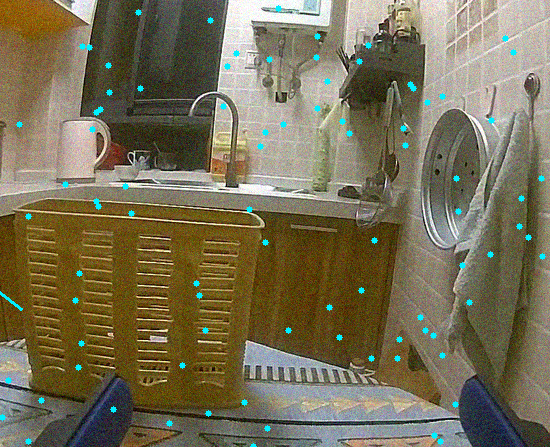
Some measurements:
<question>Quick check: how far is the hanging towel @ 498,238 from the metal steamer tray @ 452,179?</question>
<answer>32.4 centimeters</answer>
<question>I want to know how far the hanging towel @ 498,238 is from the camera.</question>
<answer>50.2 centimeters</answer>
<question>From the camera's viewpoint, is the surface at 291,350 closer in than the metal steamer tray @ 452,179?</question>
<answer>no</answer>
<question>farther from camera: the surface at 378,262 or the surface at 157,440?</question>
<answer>the surface at 378,262</answer>
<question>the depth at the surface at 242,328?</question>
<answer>29.2 centimeters</answer>
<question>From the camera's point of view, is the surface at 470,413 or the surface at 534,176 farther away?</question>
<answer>the surface at 534,176</answer>
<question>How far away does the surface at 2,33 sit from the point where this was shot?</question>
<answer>130.1 centimeters</answer>
